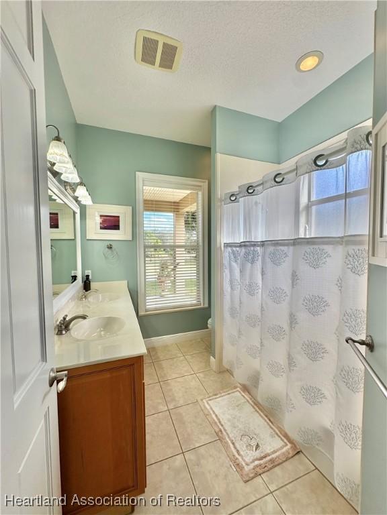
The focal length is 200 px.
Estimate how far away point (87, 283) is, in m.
2.219
